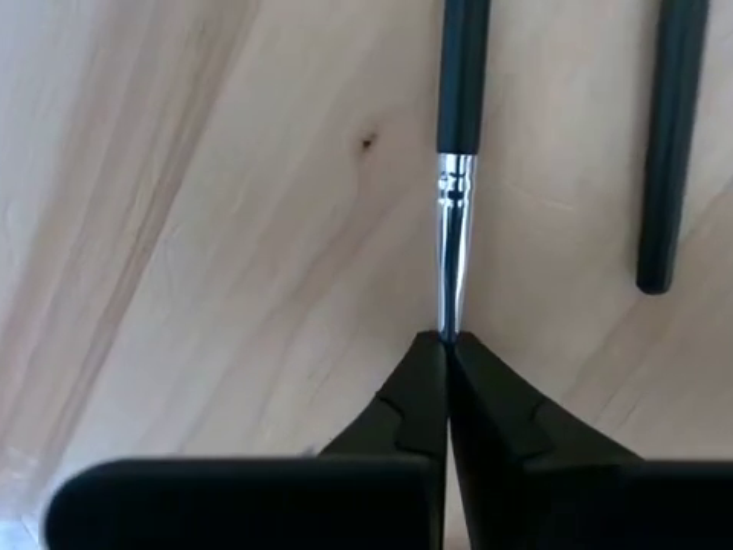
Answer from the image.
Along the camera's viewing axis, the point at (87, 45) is 9 centimetres out.
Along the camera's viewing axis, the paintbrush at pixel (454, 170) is 9 centimetres out.
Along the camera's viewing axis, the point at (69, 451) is 12 centimetres out.
